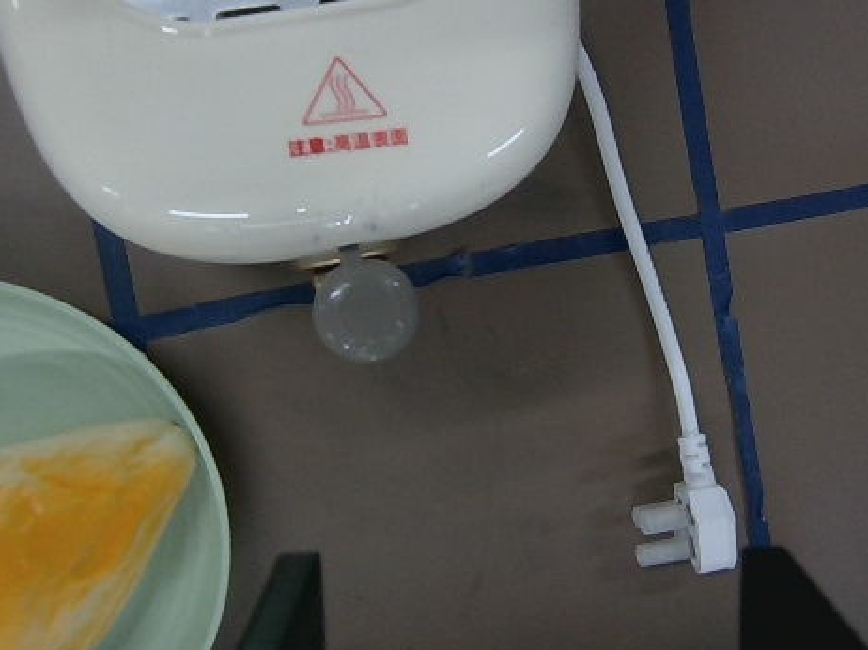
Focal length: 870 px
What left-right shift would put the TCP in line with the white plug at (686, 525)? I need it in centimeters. Right by 7.8 centimeters
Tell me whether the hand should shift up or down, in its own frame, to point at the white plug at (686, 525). Down
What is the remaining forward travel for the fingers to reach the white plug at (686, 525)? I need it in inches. About 7.4 inches
